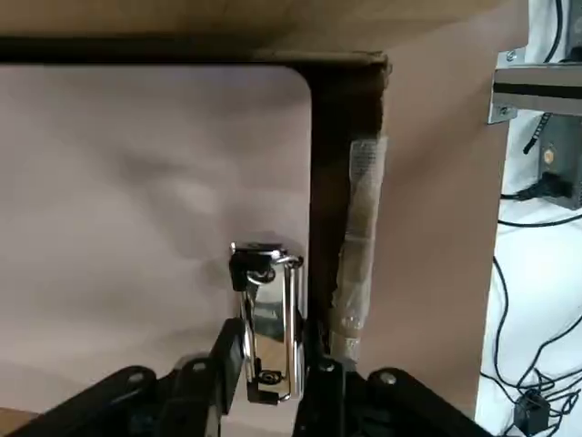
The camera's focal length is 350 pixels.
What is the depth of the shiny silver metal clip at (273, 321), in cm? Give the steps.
Actual span ≈ 2.6 cm
Endpoints: (244, 324), (305, 318)
Span in pixels = √((305 − 244)² + (324 − 318)²) = 61 px
Depth = focal length × actual span ÷ span in pixels = 350 × 2.6 ÷ 61 = 14.9 cm
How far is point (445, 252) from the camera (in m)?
0.474
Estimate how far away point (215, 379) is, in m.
0.106
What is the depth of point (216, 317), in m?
0.256
